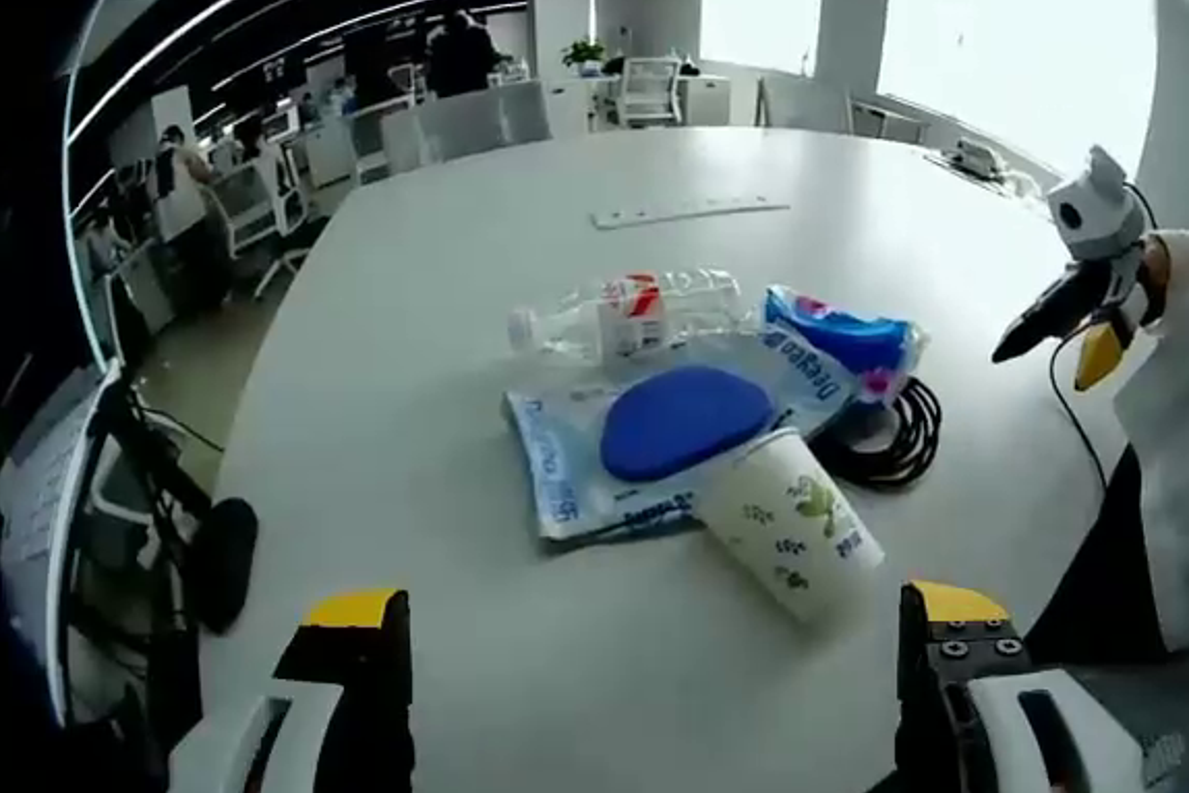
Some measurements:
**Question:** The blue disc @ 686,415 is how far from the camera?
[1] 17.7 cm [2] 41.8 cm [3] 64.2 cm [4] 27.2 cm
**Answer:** 4

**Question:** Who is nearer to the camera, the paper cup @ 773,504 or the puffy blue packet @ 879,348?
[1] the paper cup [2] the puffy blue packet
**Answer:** 1

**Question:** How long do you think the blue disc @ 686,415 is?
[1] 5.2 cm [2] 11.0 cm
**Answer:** 2

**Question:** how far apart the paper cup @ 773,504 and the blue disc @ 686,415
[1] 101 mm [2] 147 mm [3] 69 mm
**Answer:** 1

